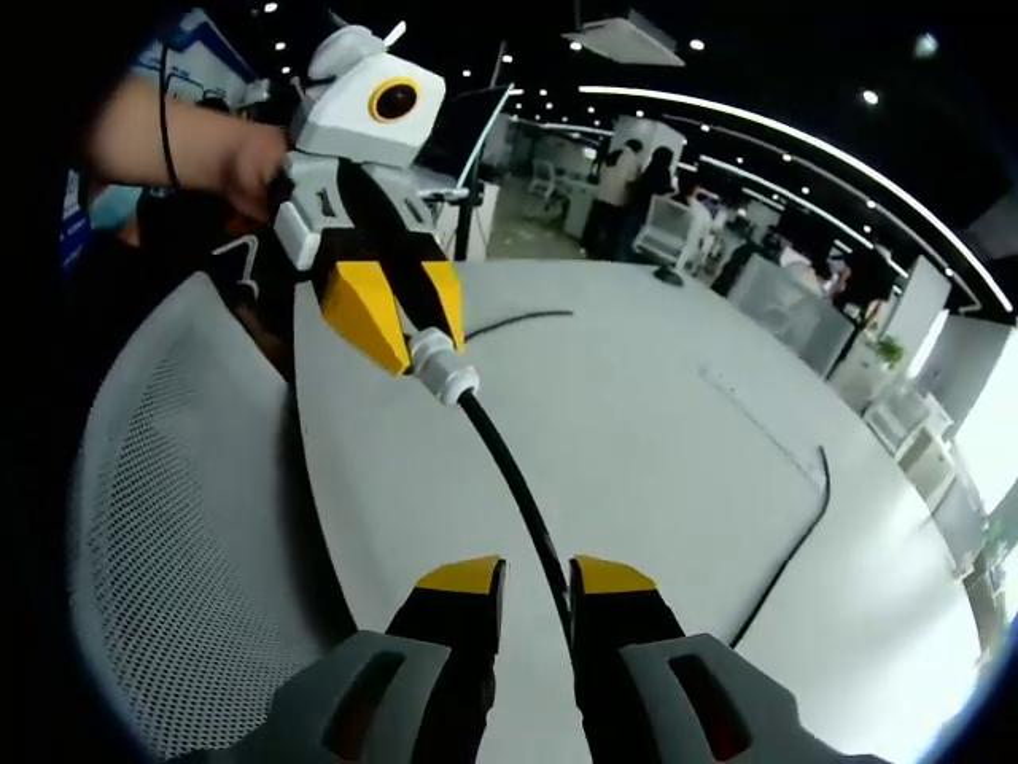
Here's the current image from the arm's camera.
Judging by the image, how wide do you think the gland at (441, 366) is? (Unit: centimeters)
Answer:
1.7 centimeters.
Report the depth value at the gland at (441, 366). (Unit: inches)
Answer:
4.5 inches.
